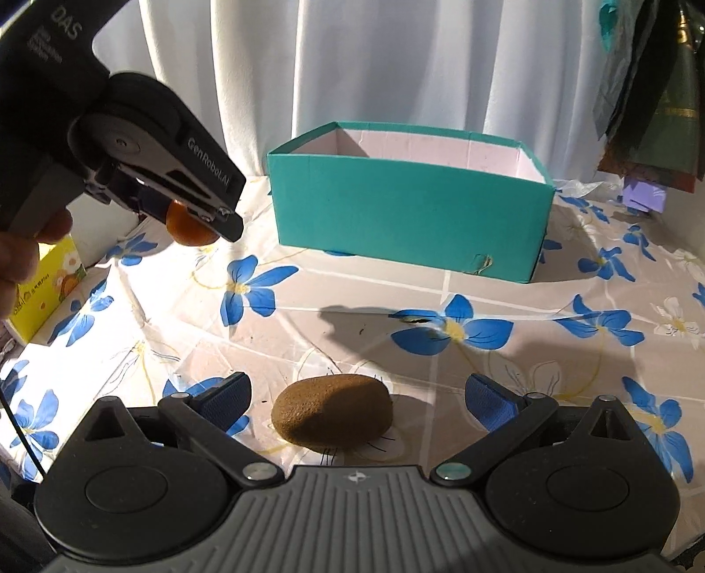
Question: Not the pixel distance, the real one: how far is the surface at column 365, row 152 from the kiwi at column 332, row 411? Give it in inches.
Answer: 16.6 in.

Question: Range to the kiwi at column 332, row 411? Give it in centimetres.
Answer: 16.1 cm.

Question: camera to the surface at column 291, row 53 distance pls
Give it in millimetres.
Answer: 426 mm.

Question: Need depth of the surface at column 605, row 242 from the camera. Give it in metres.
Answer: 0.379 m.

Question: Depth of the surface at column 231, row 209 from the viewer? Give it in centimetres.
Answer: 13.5 cm.

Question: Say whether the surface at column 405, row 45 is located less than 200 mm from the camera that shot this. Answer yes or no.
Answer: No.

